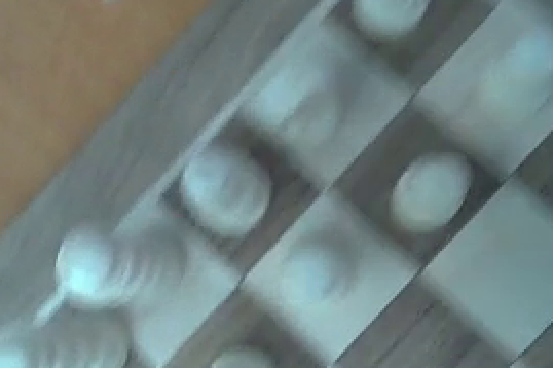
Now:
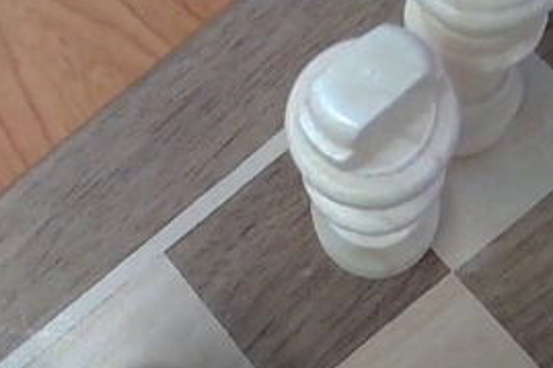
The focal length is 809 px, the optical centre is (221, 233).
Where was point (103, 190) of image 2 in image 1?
out of view
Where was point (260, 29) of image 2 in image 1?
[36, 230]
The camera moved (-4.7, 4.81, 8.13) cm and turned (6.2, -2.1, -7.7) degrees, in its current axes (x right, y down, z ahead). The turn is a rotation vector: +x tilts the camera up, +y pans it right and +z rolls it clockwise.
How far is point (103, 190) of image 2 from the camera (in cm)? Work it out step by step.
In image 1: out of view, so can't triangulate
Depth by eye ~ 12.7 cm
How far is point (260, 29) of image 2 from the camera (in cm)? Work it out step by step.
In image 1: (36, 230)
Lens distortion: small
Without the rotation = (36, 230) rotated by (-6.2, 2.1, 7.7) degrees = (62, 295)
Parallax in y = 295 - 29 = 266 px
Pixels from centre = 295 - 233 = 62 px
Depth = (focal length * move down - pixels from centre * move ahead) / parallax = (809 * 4.81 - 62 * 8.13) / 266 = (3891.29 - 504.06) / 266 = 3387.23 / 266 = 12.7 cm
